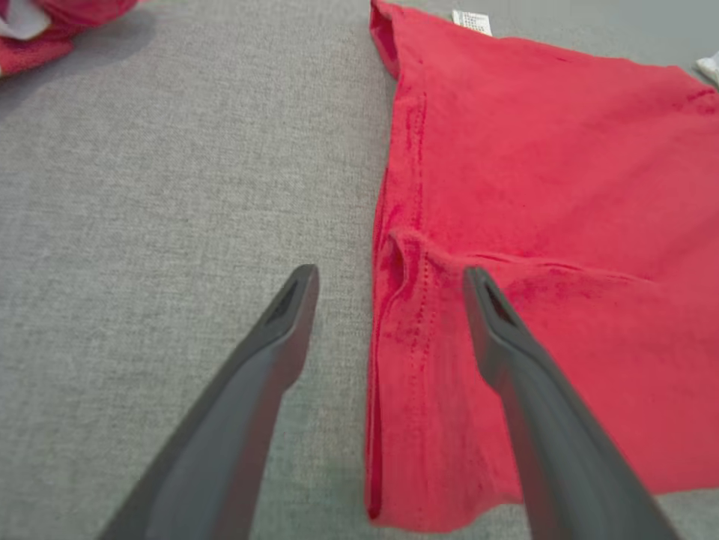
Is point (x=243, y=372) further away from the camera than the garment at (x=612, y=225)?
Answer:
Nope.
